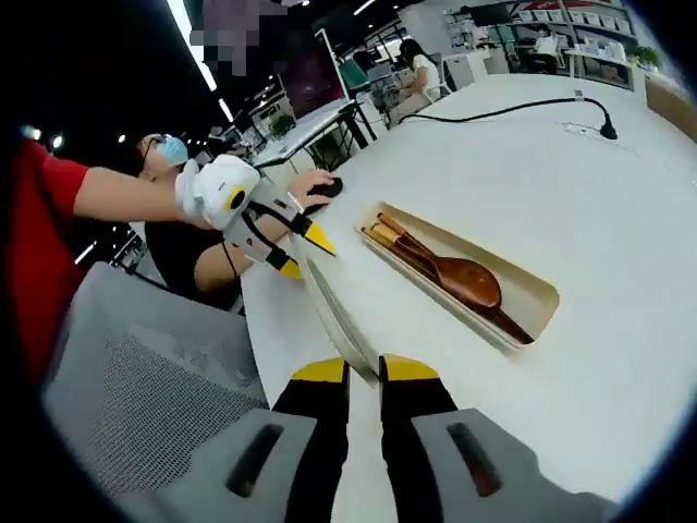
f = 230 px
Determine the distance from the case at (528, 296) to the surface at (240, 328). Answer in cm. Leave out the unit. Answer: 35.5
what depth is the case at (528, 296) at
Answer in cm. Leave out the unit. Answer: 13.0
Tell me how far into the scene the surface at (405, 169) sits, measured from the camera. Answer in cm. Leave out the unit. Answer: 37.0
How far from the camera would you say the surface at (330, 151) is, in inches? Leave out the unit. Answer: 84.9
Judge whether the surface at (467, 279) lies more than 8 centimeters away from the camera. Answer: yep
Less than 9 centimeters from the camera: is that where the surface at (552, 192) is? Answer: nope
